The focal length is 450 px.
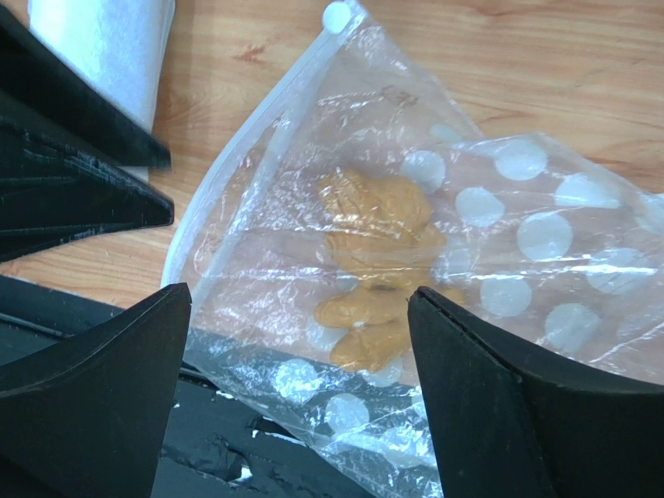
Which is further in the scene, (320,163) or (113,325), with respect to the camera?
(320,163)

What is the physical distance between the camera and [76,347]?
0.090 m

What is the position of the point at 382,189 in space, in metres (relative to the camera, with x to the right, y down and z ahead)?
(0.033, -0.040, 0.300)

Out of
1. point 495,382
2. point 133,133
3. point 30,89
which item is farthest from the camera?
point 133,133

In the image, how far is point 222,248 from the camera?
31.9cm

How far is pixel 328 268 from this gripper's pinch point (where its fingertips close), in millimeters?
160

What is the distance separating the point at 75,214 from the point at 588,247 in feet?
0.920

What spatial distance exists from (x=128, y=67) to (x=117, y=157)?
0.131 metres

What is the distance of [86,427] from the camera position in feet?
0.257

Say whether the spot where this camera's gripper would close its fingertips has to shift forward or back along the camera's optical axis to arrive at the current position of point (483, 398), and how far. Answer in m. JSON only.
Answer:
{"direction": "back", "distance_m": 0.058}

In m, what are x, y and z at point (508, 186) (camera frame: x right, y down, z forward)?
(0.111, -0.040, 0.291)

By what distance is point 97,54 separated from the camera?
0.267 metres

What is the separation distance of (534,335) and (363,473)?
0.144 metres

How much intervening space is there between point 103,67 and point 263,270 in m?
0.168

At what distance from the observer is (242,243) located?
1.039ft

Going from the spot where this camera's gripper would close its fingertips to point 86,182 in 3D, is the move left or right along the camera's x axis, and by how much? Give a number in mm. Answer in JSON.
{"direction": "left", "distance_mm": 69}

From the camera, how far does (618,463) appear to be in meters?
0.058

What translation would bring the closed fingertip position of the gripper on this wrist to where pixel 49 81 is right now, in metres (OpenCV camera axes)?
(-0.090, -0.077, 0.003)

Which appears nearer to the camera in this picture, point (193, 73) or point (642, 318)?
point (642, 318)

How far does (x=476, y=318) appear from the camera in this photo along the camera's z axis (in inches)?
4.53

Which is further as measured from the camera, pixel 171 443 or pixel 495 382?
pixel 171 443

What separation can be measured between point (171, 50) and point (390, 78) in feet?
0.541

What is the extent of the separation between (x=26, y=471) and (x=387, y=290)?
25.5cm

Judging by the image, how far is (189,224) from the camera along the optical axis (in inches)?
12.72

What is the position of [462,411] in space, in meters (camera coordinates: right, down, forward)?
(0.029, 0.037, 0.103)

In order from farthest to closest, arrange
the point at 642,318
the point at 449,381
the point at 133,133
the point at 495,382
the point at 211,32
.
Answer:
the point at 211,32, the point at 642,318, the point at 133,133, the point at 449,381, the point at 495,382

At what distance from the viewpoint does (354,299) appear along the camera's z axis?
306 mm
